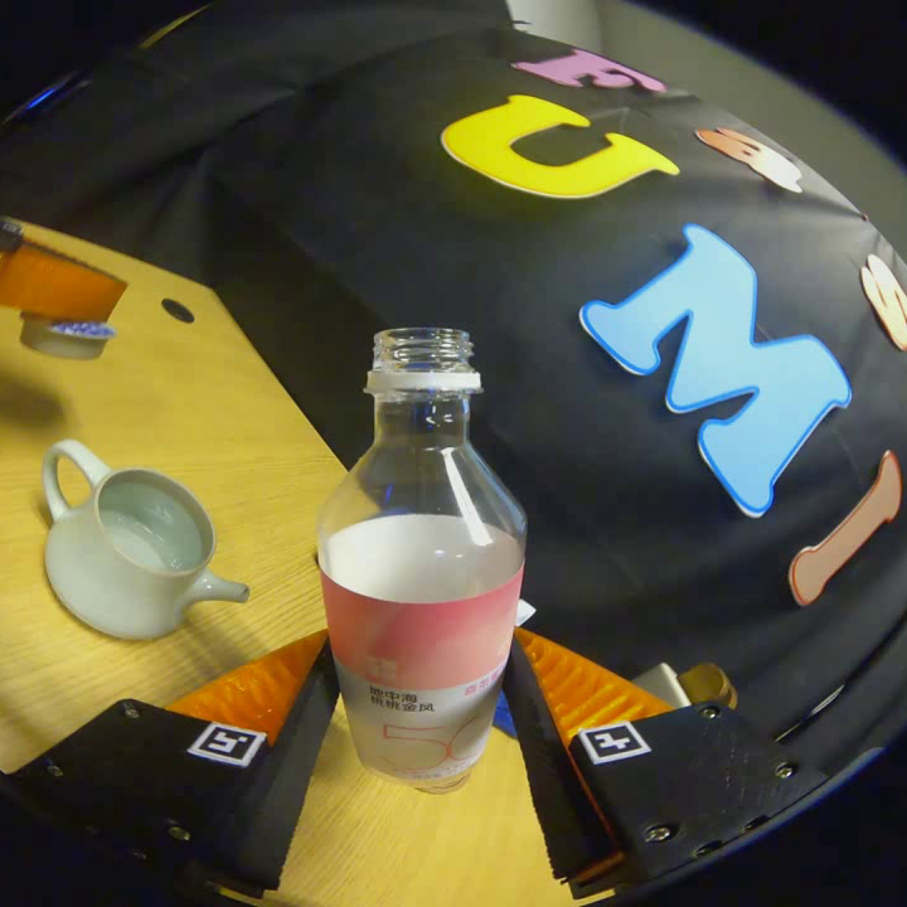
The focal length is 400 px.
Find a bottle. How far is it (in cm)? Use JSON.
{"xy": [423, 524], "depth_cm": 8.7}
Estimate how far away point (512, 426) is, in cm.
45.3
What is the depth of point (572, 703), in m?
0.080
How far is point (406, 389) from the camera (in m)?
0.093
